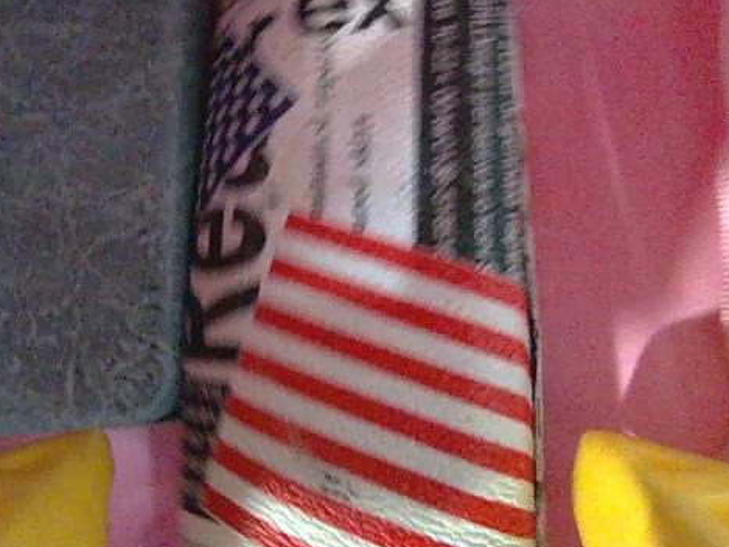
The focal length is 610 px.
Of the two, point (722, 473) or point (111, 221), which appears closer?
point (722, 473)

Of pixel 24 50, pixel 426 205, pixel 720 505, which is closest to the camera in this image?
pixel 720 505

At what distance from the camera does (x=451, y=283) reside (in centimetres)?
9.4

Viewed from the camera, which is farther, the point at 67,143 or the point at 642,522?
the point at 67,143

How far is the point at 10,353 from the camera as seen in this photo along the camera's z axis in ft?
0.36

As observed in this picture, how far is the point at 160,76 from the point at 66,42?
0.82 inches

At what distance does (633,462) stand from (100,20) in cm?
12.1

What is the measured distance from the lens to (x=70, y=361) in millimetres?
110

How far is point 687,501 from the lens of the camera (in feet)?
0.23

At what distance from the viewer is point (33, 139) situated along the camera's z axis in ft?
0.37

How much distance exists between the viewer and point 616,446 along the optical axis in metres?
0.09

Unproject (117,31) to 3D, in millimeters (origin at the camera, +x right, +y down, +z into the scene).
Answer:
(-50, -48, 116)

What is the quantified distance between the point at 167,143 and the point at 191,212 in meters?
0.01

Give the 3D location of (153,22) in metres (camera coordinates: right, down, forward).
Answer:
(-0.043, -0.050, 0.117)

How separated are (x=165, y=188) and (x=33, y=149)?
27 mm

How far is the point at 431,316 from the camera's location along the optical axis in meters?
0.09

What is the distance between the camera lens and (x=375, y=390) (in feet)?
0.31

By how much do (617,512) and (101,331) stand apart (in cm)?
8.9

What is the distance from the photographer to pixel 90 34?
116mm

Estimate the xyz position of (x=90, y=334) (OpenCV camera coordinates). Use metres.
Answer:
(-0.050, 0.011, 0.111)

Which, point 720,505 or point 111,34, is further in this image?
point 111,34

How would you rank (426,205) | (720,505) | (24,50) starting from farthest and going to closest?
(24,50), (426,205), (720,505)
